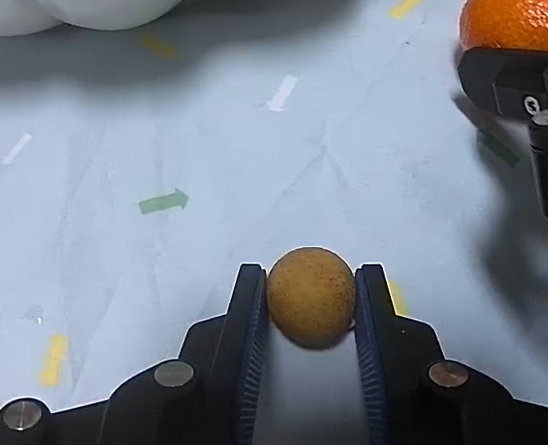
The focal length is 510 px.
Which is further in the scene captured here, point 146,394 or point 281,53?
point 281,53

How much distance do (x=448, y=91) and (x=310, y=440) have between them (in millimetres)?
114

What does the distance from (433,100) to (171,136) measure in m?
0.085

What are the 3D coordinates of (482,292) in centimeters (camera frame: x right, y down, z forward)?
(5.5, 2.0, 12.6)

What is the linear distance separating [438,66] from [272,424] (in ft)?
0.404

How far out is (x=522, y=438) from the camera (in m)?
0.062

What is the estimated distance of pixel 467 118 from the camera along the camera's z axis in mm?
148

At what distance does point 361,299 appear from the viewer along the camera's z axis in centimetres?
10.9

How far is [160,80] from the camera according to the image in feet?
0.547

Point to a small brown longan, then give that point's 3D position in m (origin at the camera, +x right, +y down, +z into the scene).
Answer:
[312,309], at (0.008, 0.020, 0.112)

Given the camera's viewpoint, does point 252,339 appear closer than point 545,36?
Yes

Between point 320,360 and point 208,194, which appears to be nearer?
point 320,360

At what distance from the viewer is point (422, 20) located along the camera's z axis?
6.60 inches

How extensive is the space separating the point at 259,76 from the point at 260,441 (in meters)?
0.113

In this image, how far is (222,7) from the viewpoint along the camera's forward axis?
0.179 m

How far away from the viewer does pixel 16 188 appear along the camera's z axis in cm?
15.3

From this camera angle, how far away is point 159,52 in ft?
0.565

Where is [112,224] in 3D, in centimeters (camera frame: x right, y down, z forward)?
(-4.8, 0.1, 14.5)
